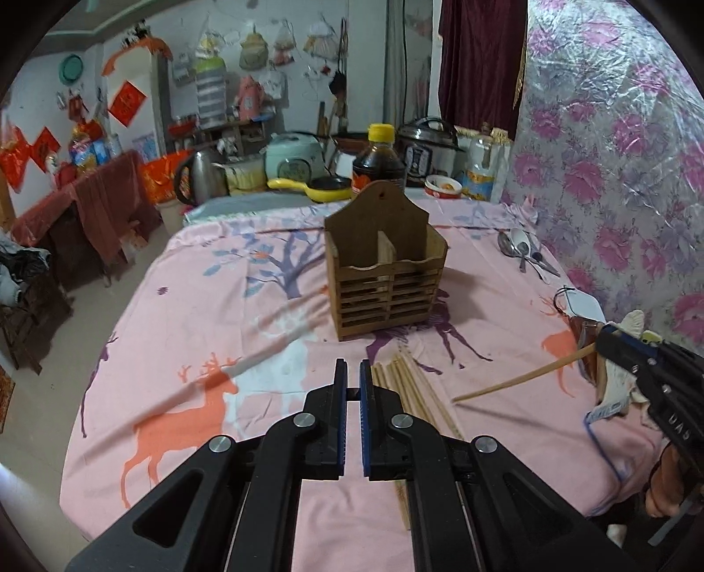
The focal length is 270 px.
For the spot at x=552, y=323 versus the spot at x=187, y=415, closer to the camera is the spot at x=187, y=415.
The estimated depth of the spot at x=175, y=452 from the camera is 229 millimeters.
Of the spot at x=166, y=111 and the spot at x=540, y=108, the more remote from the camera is the spot at x=166, y=111.
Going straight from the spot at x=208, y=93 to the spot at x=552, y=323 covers 2359 millimeters.
